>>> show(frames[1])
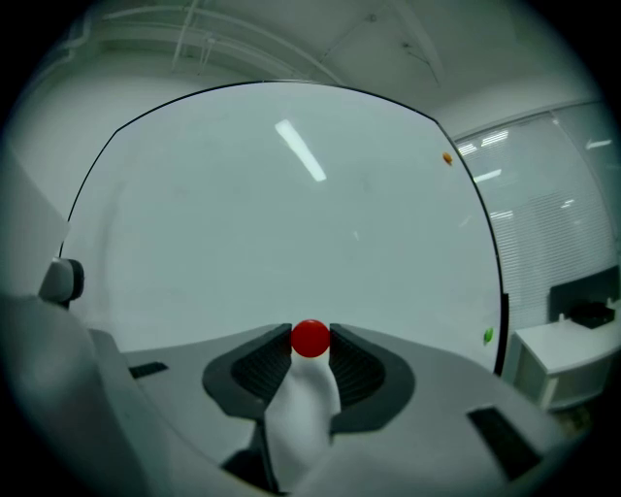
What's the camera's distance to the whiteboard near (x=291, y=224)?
About 15.9 cm from the camera.
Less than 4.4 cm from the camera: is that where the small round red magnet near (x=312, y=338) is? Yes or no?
No.
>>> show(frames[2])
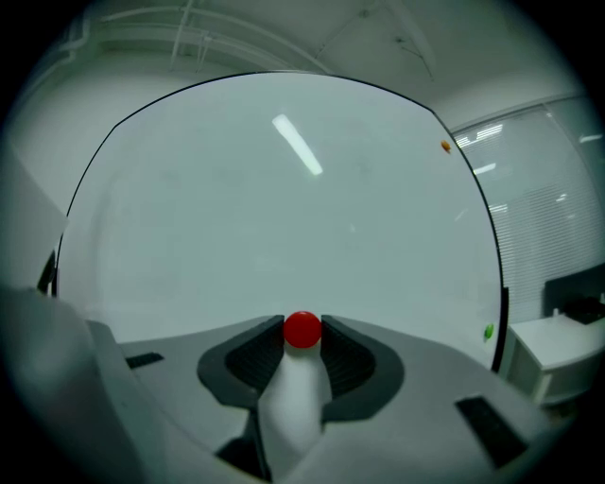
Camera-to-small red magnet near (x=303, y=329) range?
10.0 cm from the camera.
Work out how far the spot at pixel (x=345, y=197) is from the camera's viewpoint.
Roughly 14.8 cm.
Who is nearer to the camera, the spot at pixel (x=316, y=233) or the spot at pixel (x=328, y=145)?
the spot at pixel (x=316, y=233)
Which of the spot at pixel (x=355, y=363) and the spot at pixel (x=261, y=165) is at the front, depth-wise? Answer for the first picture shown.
The spot at pixel (x=355, y=363), I think.
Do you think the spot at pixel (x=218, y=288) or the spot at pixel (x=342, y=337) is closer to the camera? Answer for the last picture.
The nearer one is the spot at pixel (x=342, y=337).
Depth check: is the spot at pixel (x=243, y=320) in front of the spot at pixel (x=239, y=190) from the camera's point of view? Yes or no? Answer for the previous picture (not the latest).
Yes.
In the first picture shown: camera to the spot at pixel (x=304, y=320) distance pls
It's roughly 13.8 cm from the lens.
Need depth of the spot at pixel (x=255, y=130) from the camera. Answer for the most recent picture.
I'd estimate 16.4 cm.
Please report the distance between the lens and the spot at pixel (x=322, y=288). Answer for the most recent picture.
Estimated at 12.4 cm.
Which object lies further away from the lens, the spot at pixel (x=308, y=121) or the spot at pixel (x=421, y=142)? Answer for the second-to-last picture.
That's the spot at pixel (x=421, y=142).
